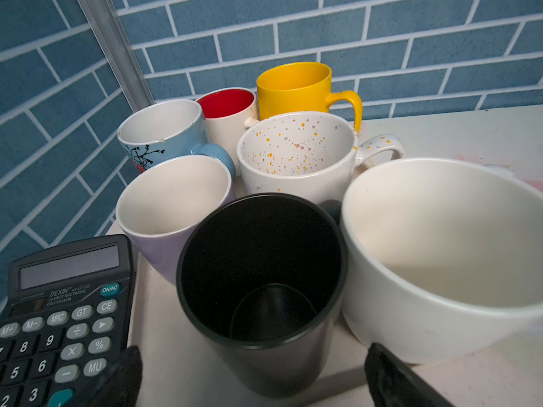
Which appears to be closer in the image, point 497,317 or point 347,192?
point 497,317

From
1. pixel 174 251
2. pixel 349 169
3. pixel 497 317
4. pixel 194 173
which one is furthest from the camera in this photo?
pixel 194 173

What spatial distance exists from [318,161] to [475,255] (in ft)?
0.442

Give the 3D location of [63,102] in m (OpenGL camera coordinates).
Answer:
(-0.285, 0.129, -0.300)

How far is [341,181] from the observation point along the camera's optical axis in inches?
6.45

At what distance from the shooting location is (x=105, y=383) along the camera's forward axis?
0.062m

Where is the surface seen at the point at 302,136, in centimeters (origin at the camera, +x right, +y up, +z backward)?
(2.8, 5.9, -22.7)

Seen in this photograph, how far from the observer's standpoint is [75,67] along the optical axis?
323 millimetres

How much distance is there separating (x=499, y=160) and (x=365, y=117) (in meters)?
0.187

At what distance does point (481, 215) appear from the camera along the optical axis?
0.422 ft

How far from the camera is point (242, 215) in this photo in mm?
138

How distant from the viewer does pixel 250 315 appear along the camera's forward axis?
0.164m

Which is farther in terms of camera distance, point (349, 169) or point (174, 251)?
point (349, 169)

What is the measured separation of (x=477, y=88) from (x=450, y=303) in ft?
1.432

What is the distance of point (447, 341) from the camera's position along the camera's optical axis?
9.4 centimetres

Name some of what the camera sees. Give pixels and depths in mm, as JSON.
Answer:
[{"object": "tray", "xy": [161, 335], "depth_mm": 171}]

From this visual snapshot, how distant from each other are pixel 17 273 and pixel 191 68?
1.091 ft

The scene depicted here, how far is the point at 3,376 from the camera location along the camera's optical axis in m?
0.136
